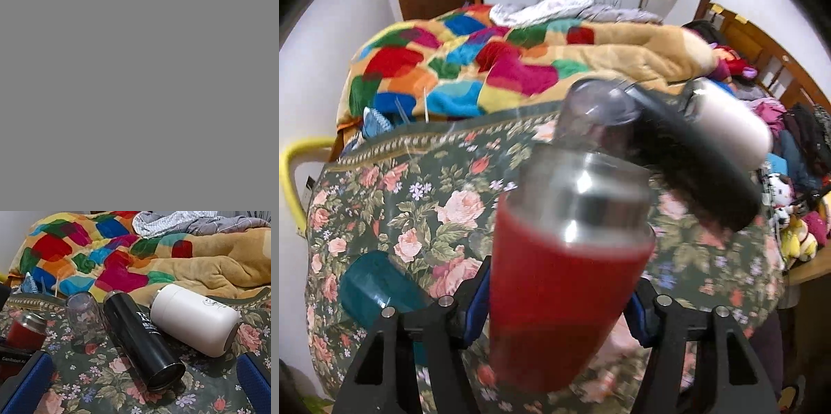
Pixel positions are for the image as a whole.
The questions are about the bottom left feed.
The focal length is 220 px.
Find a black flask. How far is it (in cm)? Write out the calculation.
Pixel: (141, 342)
Endpoints: (124, 351), (157, 329)
Size in the image = sqrt((157 - 124)^2 + (351 - 329)^2) = 40 px
True size: about 6.1 cm
Depth = focal length * true size / size in the image = 220 * 6.1 / 40 = 33.5 cm
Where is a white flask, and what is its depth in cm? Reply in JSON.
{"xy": [195, 318], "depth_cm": 31.7}
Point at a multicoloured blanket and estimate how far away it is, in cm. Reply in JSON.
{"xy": [149, 257], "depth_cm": 84.1}
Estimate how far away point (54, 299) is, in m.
0.672
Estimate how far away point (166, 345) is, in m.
0.307
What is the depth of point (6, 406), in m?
0.068
